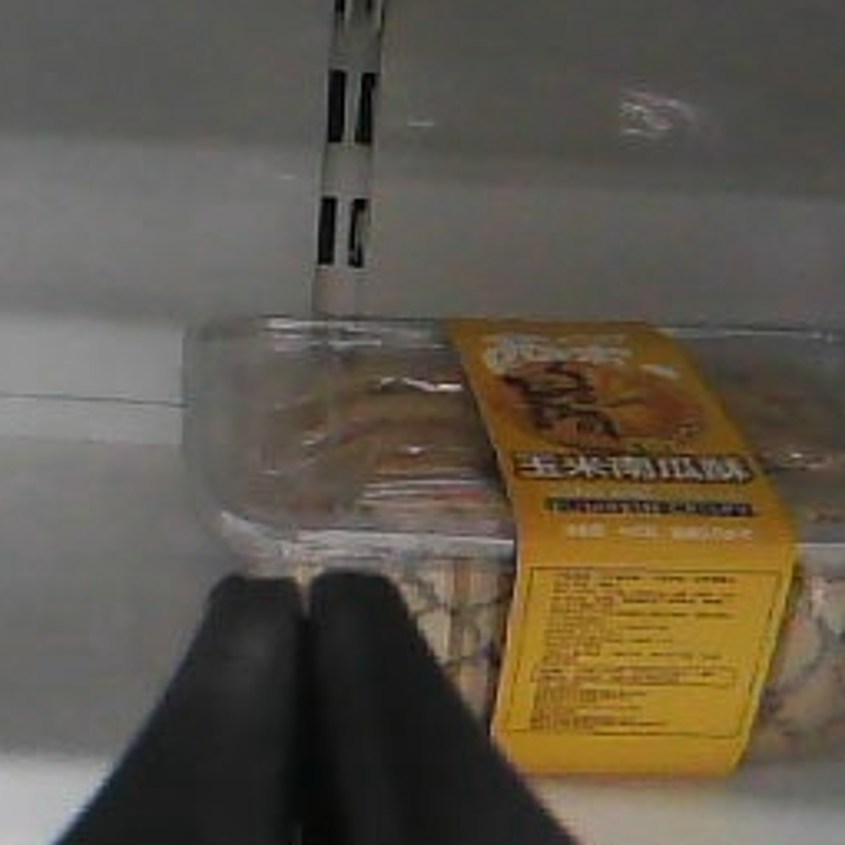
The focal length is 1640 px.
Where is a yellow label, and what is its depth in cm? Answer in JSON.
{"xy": [651, 521], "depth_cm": 42.5}
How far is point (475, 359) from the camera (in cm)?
51.7
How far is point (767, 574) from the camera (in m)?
0.42
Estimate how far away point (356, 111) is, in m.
0.60
